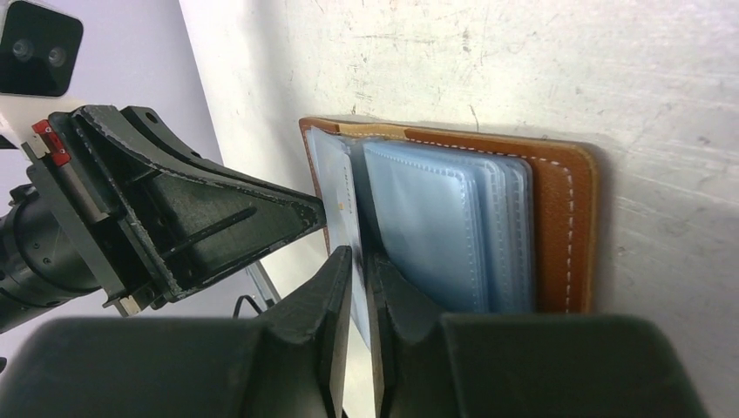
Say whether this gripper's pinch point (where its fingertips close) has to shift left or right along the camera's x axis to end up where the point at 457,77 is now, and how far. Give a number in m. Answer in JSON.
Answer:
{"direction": "right", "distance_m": 0.026}

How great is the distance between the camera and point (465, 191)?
3.27 inches

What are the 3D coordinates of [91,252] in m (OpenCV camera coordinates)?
(-0.126, 0.020, 0.171)

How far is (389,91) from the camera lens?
0.122m

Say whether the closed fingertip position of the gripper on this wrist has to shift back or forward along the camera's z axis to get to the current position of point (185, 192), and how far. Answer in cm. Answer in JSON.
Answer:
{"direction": "forward", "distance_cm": 3.9}

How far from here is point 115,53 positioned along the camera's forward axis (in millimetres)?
523

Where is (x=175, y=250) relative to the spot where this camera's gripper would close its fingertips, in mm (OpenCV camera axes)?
(-91, 2, 36)

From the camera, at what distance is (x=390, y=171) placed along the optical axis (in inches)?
4.38

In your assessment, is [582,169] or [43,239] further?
[43,239]

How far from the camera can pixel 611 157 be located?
0.217ft

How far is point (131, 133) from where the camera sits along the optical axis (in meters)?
0.183

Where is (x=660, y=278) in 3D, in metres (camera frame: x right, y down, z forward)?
(0.051, 0.012, 0.065)

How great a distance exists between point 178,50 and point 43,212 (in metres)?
0.457

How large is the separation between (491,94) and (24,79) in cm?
21.2

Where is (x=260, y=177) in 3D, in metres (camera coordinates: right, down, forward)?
(-0.102, -0.030, 0.364)

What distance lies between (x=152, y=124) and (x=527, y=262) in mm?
203

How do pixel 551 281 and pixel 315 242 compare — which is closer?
pixel 551 281

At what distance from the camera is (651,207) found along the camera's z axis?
63mm

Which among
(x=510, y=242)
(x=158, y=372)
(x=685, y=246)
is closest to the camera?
(x=158, y=372)

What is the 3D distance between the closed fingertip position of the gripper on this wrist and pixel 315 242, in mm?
116

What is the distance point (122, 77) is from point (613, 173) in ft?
2.105

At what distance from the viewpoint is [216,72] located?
409 millimetres

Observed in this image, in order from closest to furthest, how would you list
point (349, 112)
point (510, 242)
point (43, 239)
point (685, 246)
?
point (685, 246) → point (510, 242) → point (349, 112) → point (43, 239)

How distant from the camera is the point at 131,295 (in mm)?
171

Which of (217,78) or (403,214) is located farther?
(217,78)

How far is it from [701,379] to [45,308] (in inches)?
10.67
